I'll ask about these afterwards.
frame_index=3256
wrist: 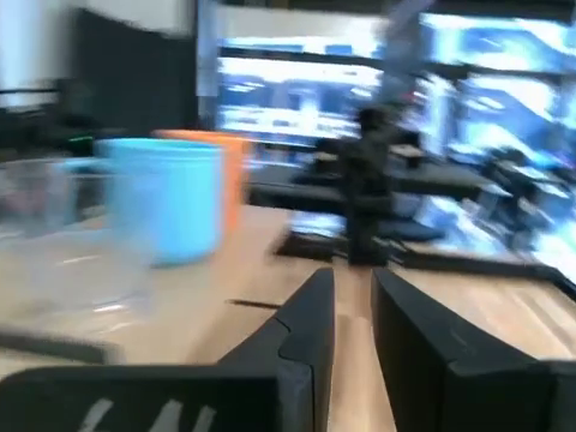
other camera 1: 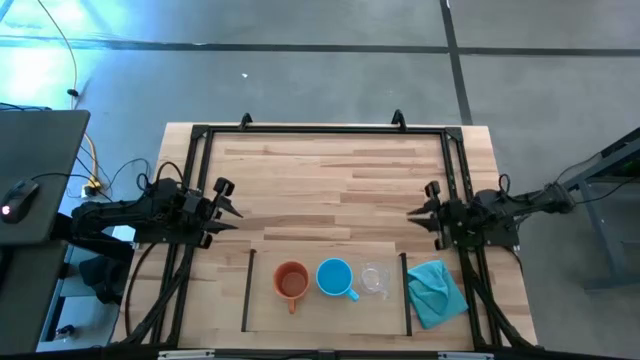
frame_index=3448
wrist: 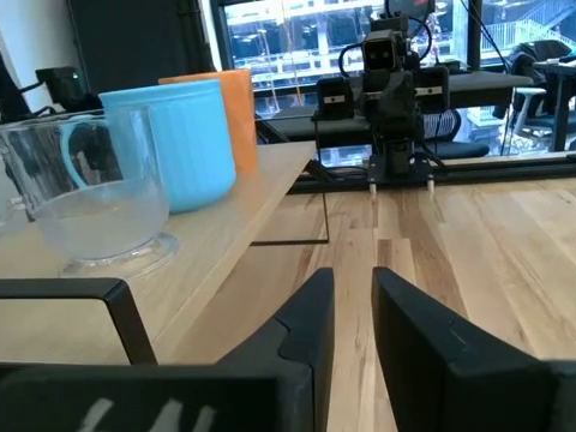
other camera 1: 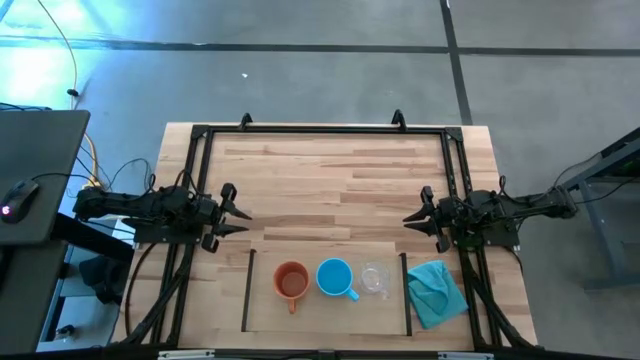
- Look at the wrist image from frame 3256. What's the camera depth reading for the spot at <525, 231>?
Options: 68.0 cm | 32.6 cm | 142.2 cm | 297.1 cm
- 297.1 cm
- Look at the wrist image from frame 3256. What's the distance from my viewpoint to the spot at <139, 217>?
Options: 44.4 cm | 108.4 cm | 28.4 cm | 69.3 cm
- 28.4 cm
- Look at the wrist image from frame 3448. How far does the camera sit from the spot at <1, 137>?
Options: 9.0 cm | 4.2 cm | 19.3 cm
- 19.3 cm
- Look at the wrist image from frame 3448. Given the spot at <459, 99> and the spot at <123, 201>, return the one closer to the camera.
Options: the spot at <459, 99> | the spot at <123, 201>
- the spot at <123, 201>
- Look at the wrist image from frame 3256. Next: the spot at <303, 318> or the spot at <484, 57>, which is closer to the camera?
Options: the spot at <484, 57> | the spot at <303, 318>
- the spot at <303, 318>
